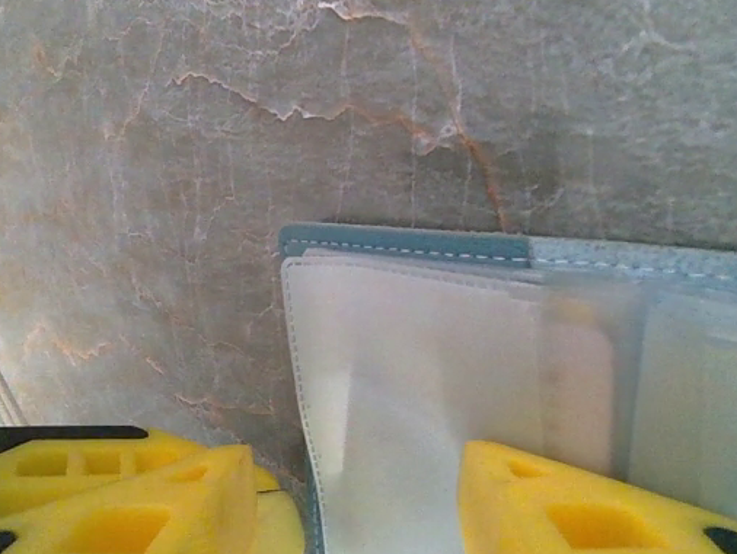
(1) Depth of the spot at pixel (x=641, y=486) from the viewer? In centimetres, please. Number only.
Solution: 8.0
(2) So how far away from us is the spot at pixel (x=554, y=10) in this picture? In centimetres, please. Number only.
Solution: 7.7
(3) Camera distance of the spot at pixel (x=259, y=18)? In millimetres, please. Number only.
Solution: 124
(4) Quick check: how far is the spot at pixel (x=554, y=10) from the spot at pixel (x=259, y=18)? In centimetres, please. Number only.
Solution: 7.1
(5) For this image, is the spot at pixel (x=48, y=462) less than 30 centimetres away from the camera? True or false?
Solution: True
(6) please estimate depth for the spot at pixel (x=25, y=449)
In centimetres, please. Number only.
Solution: 12.2
